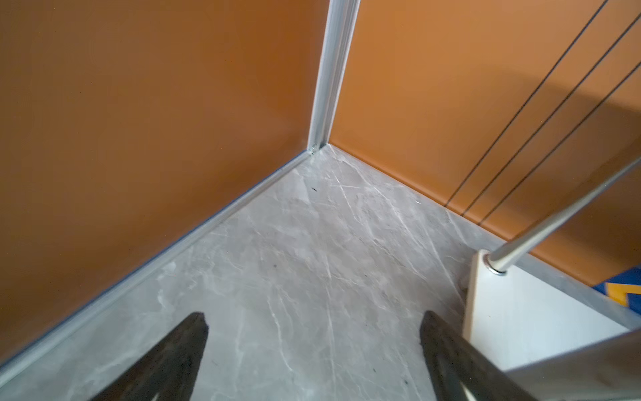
The spot at column 386, row 135 lies at roughly 51.3 centimeters from the camera.
The spot at column 228, row 105 lies at roughly 31.9 centimeters from the camera.
Of the spot at column 505, row 44 and the spot at column 136, row 130, the camera is closer to the spot at column 136, row 130.
Seen from the camera, the spot at column 254, row 63 lies at a depth of 32.5 centimeters.
By my estimate, the spot at column 548, row 326 is 26.2 centimeters from the camera.
Between the spot at column 386, row 135 and the spot at column 254, row 63, the distance is 31.9 centimeters.
The vector from the spot at column 505, row 44 to the spot at column 136, row 130 has a length of 50.9 centimeters.
